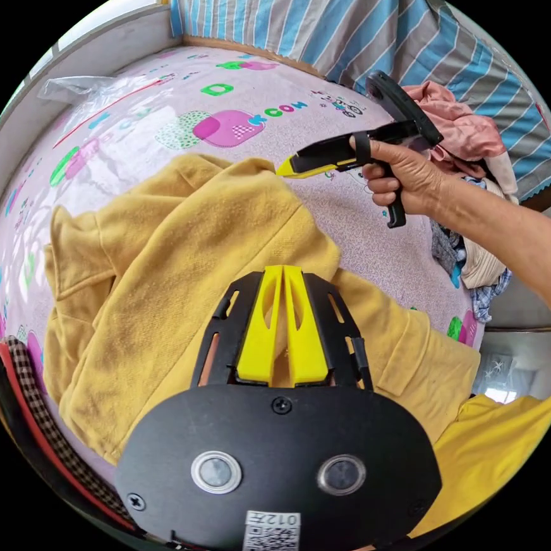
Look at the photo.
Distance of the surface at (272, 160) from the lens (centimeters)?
28.0 cm

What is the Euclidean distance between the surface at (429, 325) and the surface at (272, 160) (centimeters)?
42.8 cm

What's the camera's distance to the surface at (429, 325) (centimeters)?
24.9 cm

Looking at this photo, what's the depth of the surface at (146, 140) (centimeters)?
24.6 cm

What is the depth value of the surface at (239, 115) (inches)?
11.7 in

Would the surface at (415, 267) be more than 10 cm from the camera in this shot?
Yes

